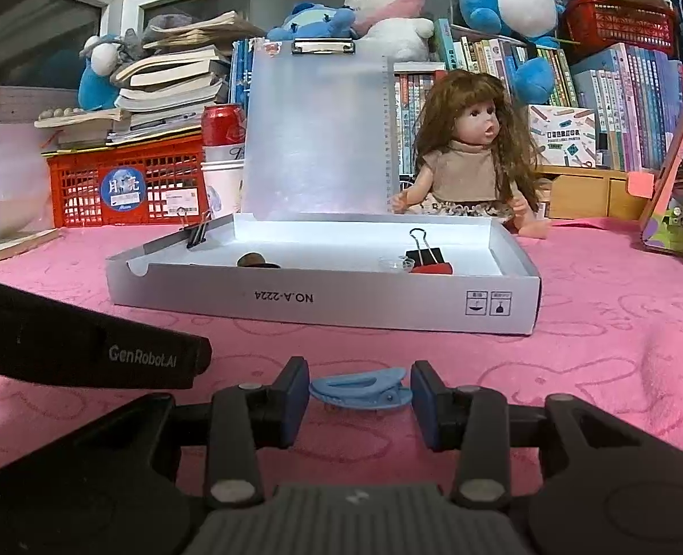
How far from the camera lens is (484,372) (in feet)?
0.660

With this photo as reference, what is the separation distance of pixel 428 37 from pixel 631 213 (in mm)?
452

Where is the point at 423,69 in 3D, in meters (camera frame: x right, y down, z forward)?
(0.125, -0.324, 0.601)

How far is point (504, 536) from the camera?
46 mm

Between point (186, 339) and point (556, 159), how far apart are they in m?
0.637

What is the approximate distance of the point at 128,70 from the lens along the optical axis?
59.6 centimetres

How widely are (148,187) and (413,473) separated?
67.7 centimetres

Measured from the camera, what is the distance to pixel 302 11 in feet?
2.267

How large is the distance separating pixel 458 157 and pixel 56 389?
1.722 ft

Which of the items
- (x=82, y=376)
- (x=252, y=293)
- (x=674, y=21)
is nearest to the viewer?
(x=82, y=376)

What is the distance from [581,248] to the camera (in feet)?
1.486

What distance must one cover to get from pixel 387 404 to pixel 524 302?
0.121 m

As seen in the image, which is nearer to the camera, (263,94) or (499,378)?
(499,378)

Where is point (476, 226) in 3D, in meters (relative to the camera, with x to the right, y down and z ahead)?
(0.143, -0.054, 0.438)

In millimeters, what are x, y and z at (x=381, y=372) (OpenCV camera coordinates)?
(15, 36, 158)

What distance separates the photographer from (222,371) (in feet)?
0.686

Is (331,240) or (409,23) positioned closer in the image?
(331,240)

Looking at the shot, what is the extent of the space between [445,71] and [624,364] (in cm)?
53.0

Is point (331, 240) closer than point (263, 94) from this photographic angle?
Yes

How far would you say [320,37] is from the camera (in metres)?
0.631

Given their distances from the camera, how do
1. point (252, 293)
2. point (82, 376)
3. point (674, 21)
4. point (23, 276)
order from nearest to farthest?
point (82, 376), point (252, 293), point (23, 276), point (674, 21)

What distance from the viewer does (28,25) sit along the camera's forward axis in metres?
0.566

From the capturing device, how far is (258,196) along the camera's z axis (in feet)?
1.926
